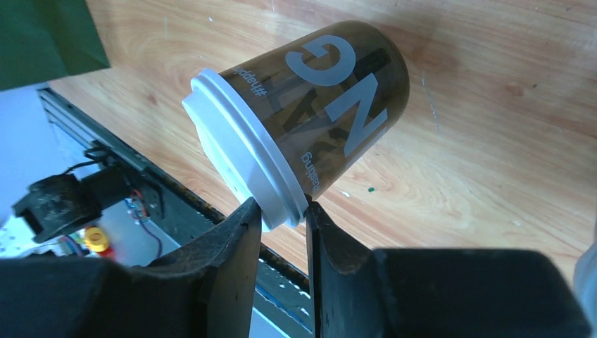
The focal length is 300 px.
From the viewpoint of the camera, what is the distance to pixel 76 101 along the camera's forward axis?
0.54m

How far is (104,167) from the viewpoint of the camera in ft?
1.80

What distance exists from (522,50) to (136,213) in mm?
628

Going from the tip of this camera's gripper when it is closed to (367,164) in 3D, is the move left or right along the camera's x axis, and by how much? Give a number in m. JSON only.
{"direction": "right", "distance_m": 0.062}

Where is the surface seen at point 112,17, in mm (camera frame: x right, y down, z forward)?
(-217, -178, 354)

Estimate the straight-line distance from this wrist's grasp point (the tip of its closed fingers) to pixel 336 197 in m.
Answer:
0.13

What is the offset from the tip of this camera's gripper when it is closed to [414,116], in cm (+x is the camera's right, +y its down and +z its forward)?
(8.4, -5.1, 5.0)

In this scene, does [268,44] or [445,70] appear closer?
[445,70]

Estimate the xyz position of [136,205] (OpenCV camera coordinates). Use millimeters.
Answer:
(-305, 74, 577)

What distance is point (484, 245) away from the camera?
0.21m

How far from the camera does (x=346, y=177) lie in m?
0.25

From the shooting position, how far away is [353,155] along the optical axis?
0.15 m

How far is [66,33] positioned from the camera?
36.1cm

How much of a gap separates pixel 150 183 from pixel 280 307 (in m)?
0.28

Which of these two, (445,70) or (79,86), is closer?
(445,70)

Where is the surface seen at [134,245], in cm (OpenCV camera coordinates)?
(-38.2, 18.5, 71.1)

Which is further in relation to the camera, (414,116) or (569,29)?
(414,116)

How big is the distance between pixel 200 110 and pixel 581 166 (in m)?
0.19

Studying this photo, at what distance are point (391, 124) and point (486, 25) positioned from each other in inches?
2.71

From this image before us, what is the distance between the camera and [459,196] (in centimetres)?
20.5

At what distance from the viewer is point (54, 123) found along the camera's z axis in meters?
0.66

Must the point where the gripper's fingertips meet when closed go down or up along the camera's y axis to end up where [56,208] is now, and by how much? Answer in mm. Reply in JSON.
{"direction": "down", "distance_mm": 41}

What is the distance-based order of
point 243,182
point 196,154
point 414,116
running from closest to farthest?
point 243,182 → point 414,116 → point 196,154

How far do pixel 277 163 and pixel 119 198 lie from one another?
0.49 m

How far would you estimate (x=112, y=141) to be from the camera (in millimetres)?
528

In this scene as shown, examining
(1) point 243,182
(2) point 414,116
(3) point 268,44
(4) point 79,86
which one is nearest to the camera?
(1) point 243,182

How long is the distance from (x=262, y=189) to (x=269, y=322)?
410 millimetres
